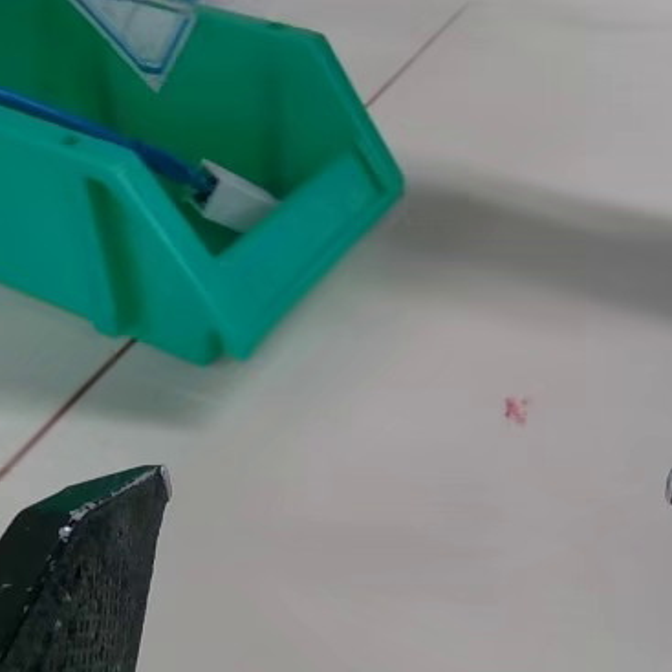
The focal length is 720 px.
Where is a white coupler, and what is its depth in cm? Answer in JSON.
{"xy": [231, 191], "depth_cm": 27.7}
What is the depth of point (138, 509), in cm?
9.2
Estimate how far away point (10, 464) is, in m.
0.217
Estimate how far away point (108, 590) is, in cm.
8.0
